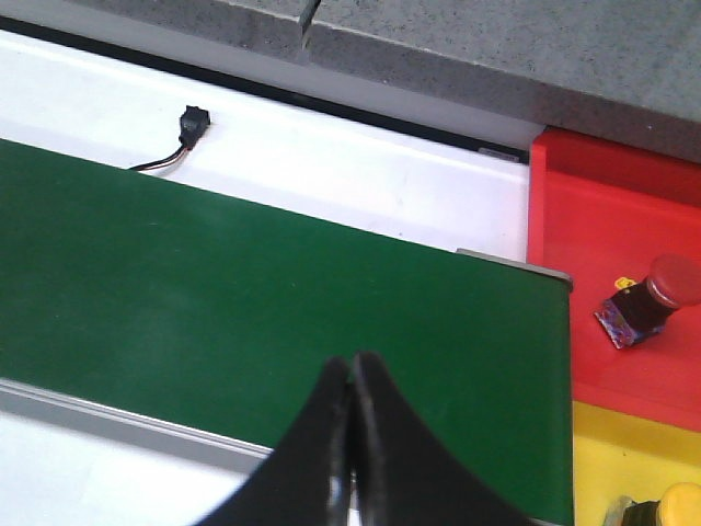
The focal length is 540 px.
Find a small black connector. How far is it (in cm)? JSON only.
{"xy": [195, 123], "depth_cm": 47.0}
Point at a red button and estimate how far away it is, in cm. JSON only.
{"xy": [675, 274], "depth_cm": 35.5}
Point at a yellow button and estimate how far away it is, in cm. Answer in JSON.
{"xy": [680, 504], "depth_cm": 27.3}
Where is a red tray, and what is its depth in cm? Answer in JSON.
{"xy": [611, 207], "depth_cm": 48.7}
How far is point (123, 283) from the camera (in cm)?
30.9
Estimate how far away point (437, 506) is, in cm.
6.2
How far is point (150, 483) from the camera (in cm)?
31.7
